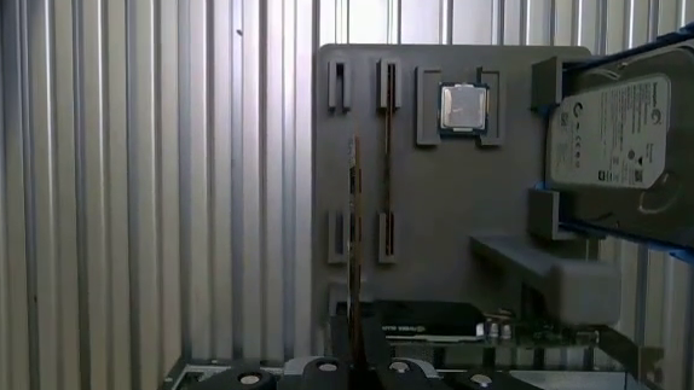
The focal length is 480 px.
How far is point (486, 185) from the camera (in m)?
0.357
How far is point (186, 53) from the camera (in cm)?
35.7
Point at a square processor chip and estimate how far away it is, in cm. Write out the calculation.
Location: (461, 100)
Edges: (463, 83), (463, 133)
Size in pixels = 133 - 83 = 50 px
Real size: about 3.5 cm
Distance from the camera = focal length * real size / size in pixels = 480 * 3.5 / 50 = 33.6 cm
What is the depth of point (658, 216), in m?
0.244
